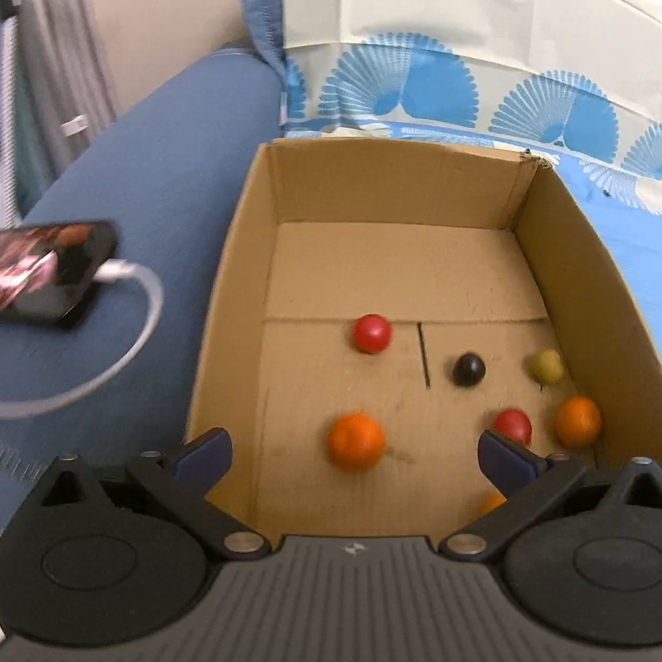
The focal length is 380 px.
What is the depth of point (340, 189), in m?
0.358
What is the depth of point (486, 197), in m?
0.363
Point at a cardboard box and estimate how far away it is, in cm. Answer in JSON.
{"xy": [470, 244], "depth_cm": 38.4}
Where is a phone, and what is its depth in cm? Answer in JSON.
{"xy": [43, 288], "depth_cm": 15.7}
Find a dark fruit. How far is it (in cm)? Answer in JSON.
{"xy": [468, 370], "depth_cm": 28.3}
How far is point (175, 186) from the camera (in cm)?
25.9
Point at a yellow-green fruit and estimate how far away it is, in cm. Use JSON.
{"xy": [547, 364], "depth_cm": 28.3}
